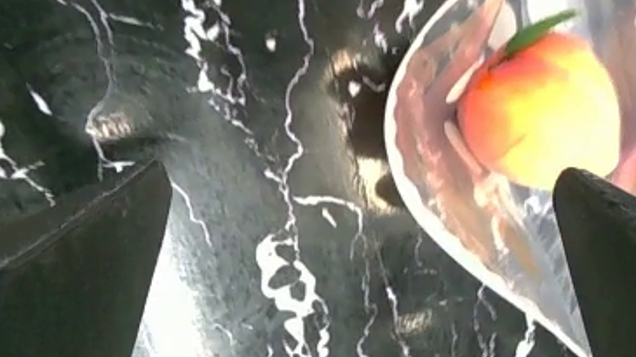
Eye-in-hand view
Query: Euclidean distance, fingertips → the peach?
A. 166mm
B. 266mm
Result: A
